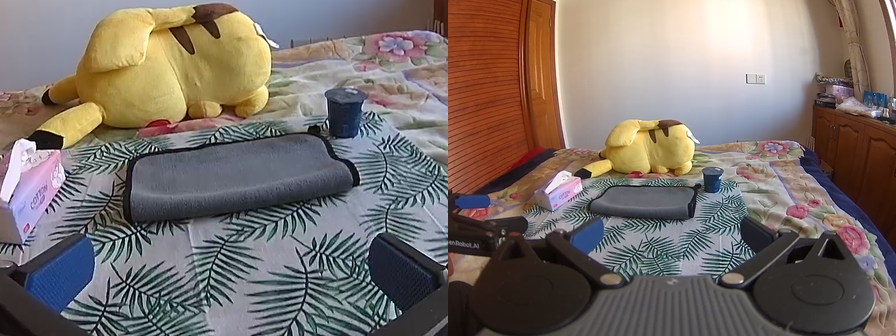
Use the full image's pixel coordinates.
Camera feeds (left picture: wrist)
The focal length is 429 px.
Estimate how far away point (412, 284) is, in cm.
10.4
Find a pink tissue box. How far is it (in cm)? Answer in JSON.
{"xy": [15, 194], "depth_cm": 46.7}
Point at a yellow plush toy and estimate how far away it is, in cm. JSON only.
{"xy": [168, 80], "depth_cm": 79.2}
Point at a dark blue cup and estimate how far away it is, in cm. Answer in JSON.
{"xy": [344, 112], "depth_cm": 66.0}
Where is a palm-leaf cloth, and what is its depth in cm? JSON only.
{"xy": [231, 258], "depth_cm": 43.8}
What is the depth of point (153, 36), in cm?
79.5
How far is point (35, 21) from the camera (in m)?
1.674
